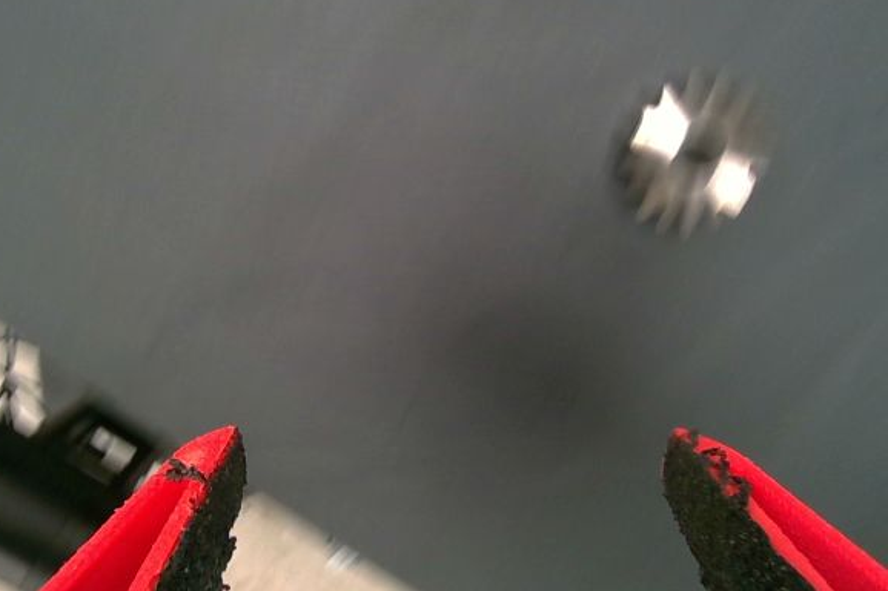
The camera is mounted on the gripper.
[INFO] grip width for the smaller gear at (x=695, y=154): 2.2 inches
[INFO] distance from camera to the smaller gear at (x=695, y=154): 9.2 inches
